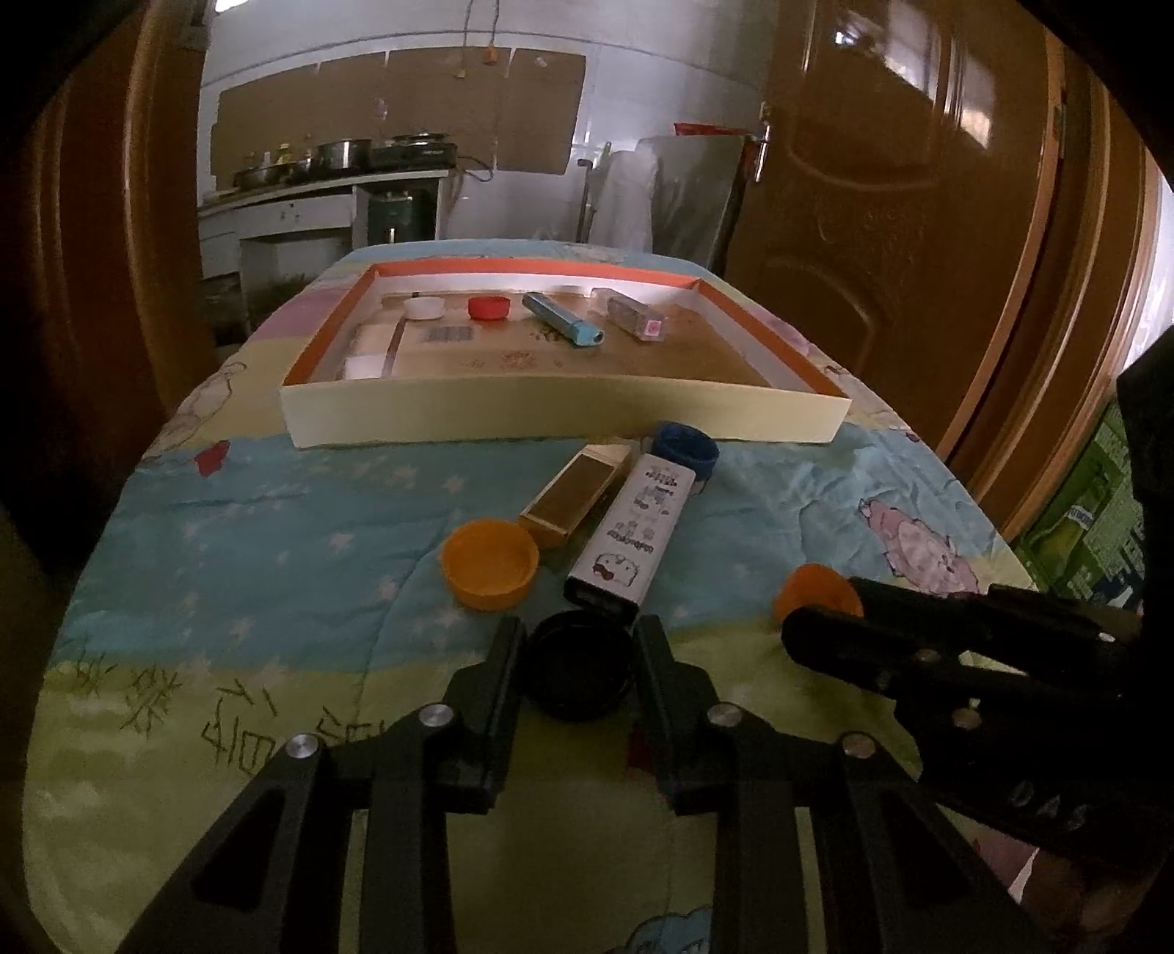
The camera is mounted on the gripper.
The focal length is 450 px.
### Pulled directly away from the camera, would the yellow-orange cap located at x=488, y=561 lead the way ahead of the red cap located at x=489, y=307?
no

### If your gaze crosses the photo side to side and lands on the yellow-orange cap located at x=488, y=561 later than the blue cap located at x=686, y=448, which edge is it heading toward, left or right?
left

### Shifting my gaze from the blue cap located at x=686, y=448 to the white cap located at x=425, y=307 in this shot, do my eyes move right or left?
left

